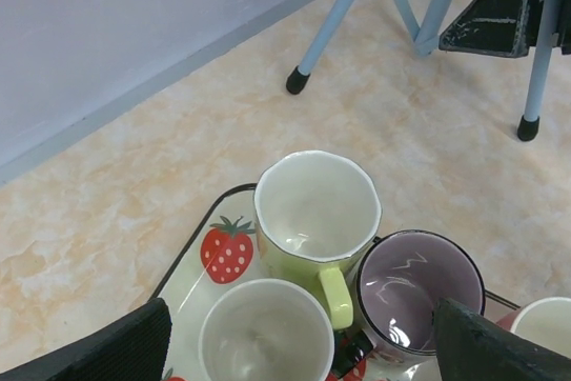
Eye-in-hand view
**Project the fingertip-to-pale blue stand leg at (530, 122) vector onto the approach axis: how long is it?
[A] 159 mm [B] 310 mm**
B

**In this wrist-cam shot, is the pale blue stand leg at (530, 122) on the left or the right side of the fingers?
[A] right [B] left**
A

